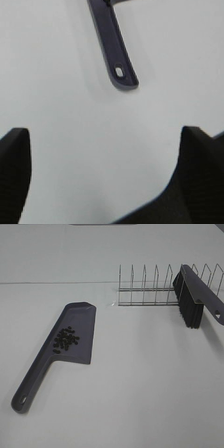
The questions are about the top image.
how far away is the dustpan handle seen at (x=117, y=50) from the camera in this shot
It's about 41.8 centimeters away.
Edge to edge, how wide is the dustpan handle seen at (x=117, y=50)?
The dustpan handle seen at (x=117, y=50): about 3.0 centimeters.
